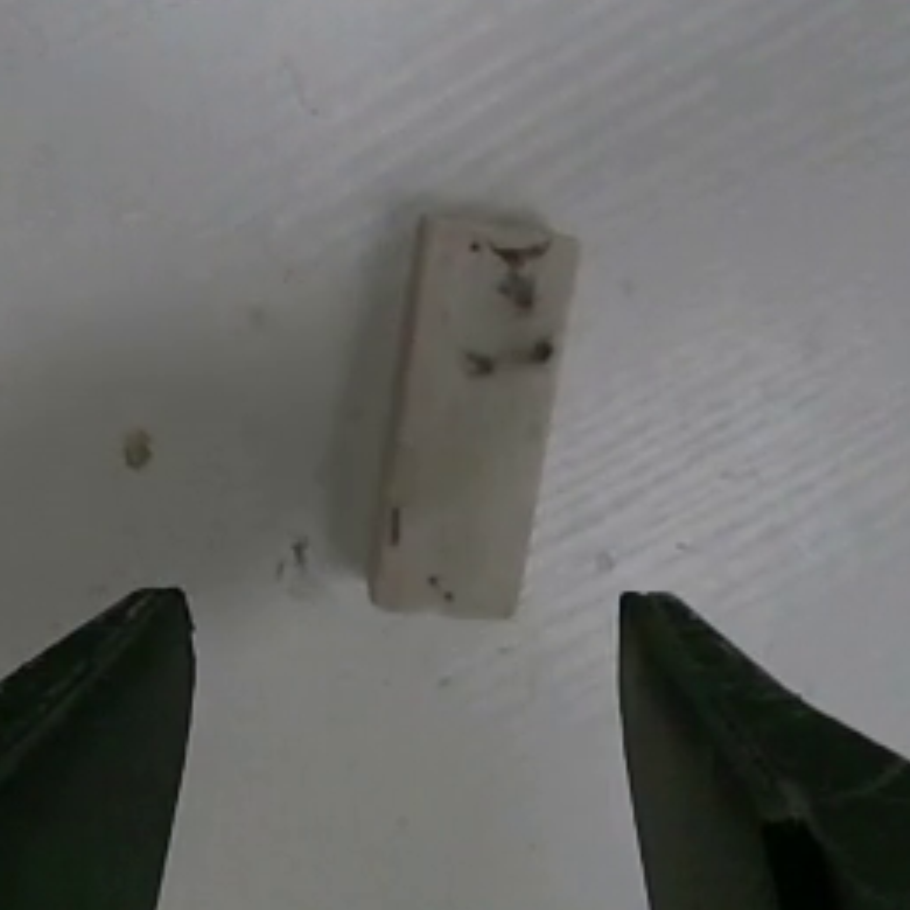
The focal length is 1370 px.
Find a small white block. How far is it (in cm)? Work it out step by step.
Position in the image: (488, 302)
Edges: (444, 610), (501, 225)
Size in the image = √((501 - 444)² + (610 - 225)²) = 389 px
True size ≈ 5.3 cm
Distance = focal length · true size / size in the image = 1370 · 5.3 / 389 = 18.7 cm
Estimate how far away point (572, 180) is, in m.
0.188
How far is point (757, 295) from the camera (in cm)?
19.7
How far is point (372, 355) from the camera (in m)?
0.189
